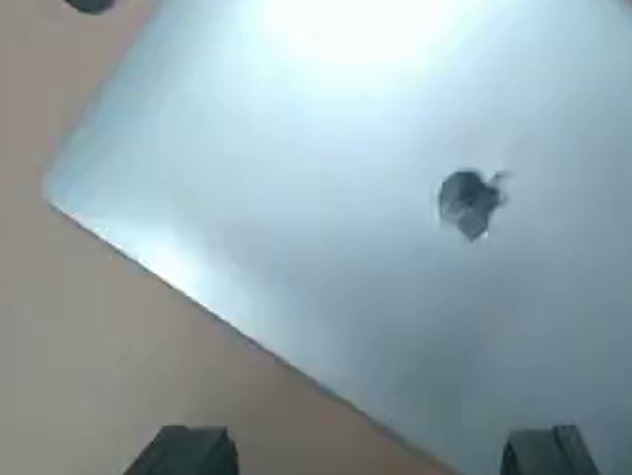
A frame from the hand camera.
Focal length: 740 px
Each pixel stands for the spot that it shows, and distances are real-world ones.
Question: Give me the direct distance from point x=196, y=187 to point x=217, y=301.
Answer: 5.1 cm

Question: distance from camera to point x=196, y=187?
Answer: 32.6 cm

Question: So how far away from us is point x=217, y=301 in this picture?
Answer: 33.5 cm

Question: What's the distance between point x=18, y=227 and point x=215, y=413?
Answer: 11.9 cm

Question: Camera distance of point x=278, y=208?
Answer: 32.6 cm

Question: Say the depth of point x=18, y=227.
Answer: 33.8 cm

